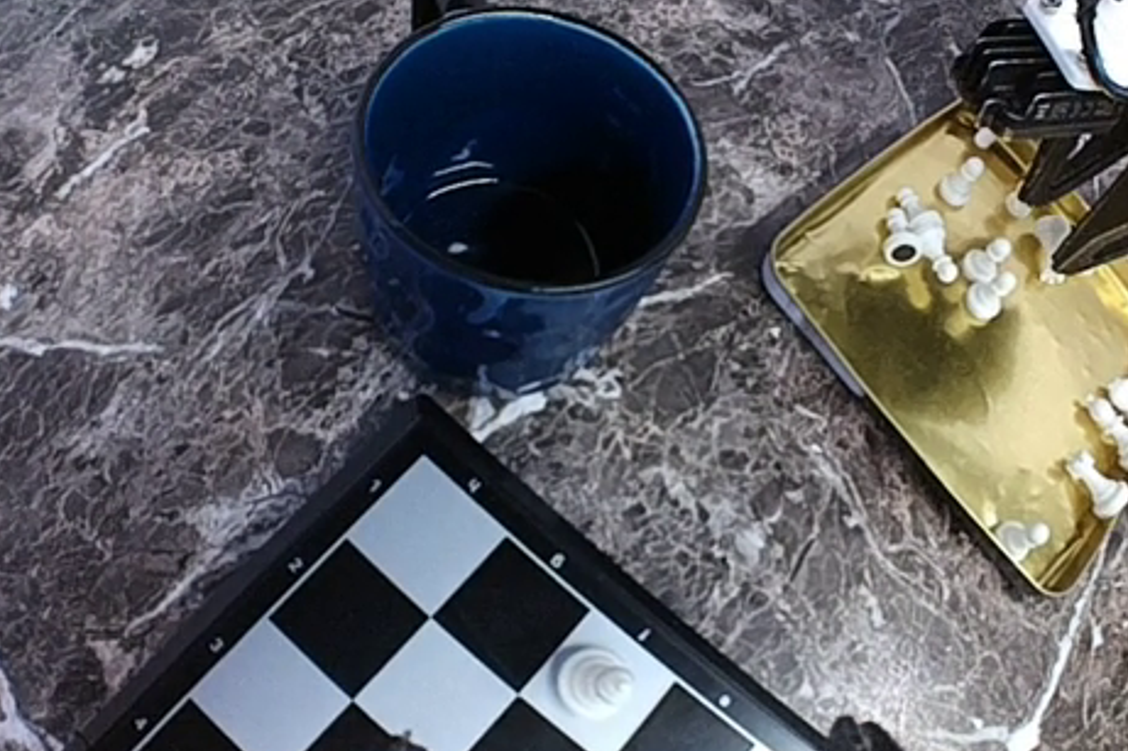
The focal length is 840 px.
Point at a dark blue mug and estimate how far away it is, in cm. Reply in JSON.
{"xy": [527, 150], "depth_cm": 26.7}
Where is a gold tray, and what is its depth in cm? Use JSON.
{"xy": [984, 402], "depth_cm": 30.7}
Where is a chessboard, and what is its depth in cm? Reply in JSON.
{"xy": [419, 605], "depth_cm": 21.5}
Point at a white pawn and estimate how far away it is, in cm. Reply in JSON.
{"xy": [1109, 495], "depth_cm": 28.7}
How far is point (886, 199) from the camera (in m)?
0.337
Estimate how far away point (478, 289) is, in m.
0.184
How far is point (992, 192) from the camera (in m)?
0.357
